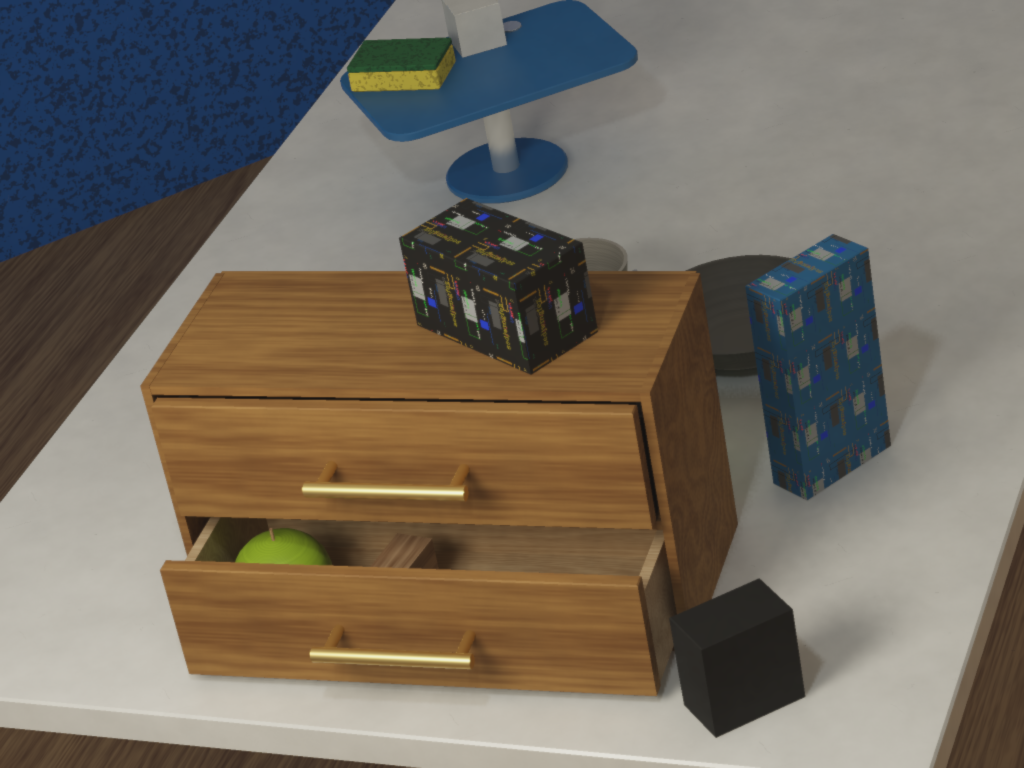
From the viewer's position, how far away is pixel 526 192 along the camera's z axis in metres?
2.717

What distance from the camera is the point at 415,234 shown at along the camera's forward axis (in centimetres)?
207.4

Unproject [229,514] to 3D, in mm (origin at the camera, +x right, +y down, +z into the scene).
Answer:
(-206, 95, 2136)

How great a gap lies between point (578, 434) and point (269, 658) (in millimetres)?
305

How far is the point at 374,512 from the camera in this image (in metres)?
2.098

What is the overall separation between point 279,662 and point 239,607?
0.176 ft

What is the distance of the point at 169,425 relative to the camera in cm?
210.5

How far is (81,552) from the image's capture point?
234.4 cm

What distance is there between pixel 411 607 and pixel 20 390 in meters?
2.465

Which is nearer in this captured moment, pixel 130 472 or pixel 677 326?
pixel 677 326

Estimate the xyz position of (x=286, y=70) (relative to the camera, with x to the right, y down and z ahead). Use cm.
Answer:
(-37.8, -52.6, 491.0)

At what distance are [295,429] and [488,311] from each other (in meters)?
0.165

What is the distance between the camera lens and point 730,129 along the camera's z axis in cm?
277.0

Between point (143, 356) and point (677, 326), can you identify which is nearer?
point (677, 326)

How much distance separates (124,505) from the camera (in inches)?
94.17

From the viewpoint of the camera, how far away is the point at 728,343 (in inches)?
96.11

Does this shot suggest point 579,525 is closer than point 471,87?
Yes
